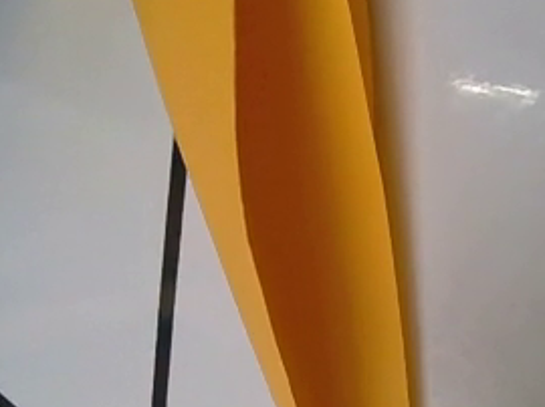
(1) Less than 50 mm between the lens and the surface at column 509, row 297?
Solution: Nope.
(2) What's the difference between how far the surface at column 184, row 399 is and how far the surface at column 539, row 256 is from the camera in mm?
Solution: Something like 46 mm.
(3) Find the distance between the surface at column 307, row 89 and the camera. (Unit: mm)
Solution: It's 95 mm away.
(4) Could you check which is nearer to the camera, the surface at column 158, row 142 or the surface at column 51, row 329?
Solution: That would be the surface at column 158, row 142.
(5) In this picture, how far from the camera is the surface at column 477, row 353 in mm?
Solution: Approximately 82 mm.
